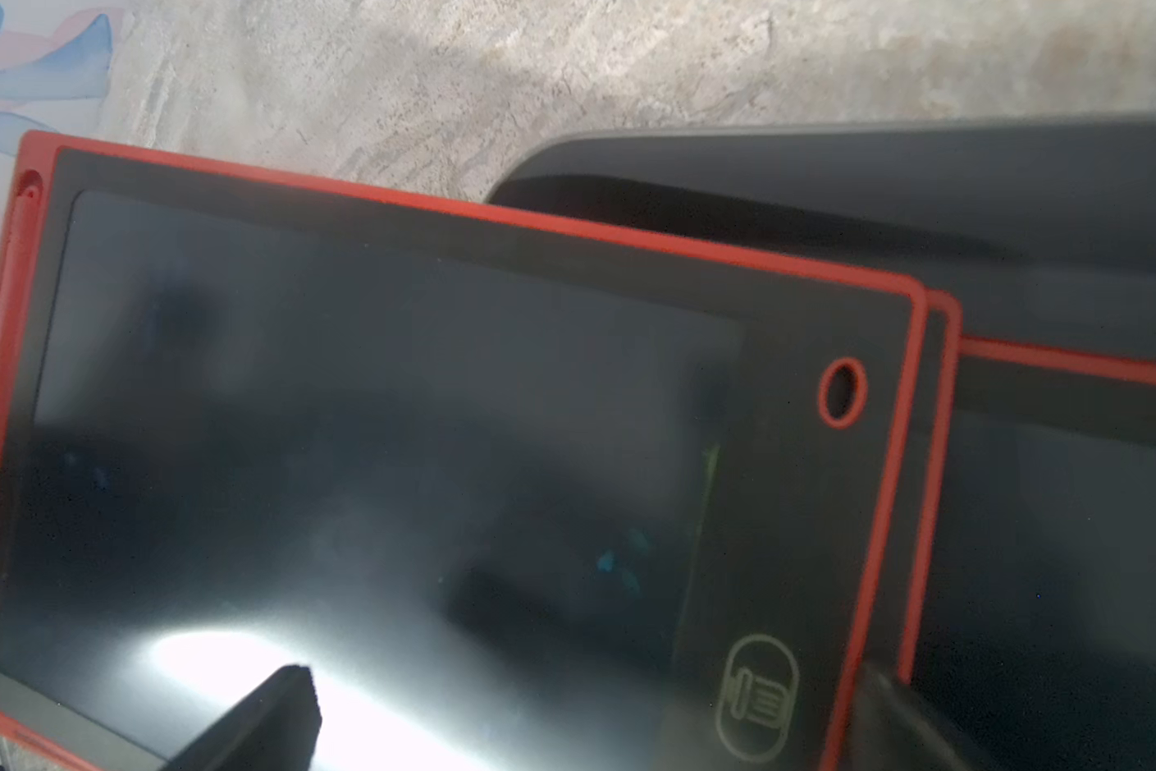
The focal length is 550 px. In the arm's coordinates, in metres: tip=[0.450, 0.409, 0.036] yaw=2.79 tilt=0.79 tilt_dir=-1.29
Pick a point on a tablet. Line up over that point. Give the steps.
Tablet: pixel (487, 458)
Where the gripper would land: (590, 696)
Offset right in the picture ≈ -0.017 m
Offset up in the picture ≈ 0.037 m
Picture right, in the arm's axes = (cos(yaw), sin(yaw)) = (cos(2.79), sin(2.79)) = (-0.939, 0.344)
Picture up, in the arm's axes = (-sin(yaw), cos(yaw)) = (-0.344, -0.939)
Move = offset right · picture right + offset up · picture up = -0.017 · (-0.939, 0.344) + 0.037 · (-0.344, -0.939) = (0.003, -0.041) m
New position = tip + move = (0.450, 0.409) + (0.003, -0.041) = (0.453, 0.368) m
Distance to move = √(0.003² + (-0.041)²) = 0.041 m
Lined up to begin with (within 0.02 m)? 0.041 ≥ 0.02, so no
